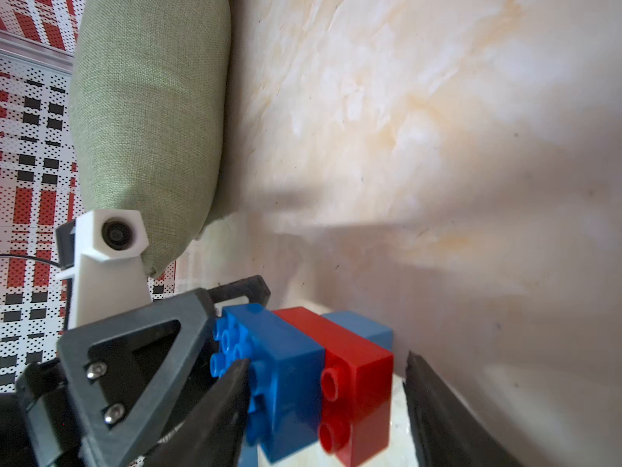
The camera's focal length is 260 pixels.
- Please report the distance between the lens and the surface at column 426, row 413. Tell me briefly.
- Close to 7.6 cm.
- Which is closer: the surface at column 275, row 147, the surface at column 523, row 35? Answer in a sentence.
- Pretty sure it's the surface at column 523, row 35.
- Next: depth of the surface at column 304, row 218 minus depth of the surface at column 621, row 91. Tell me briefly.
- 12.3 cm behind.
- Determine whether the surface at column 195, row 412 is positioned farther from the camera than the surface at column 157, row 53.
- no
- Measure the straight-line distance from the surface at column 621, row 91 to the surface at column 523, row 35. Tell me briefly.
- Close to 3.4 cm.
- Using depth, how far is the surface at column 275, row 147 from the surface at column 157, row 53? Tell me briefly.
- roughly 14.2 cm
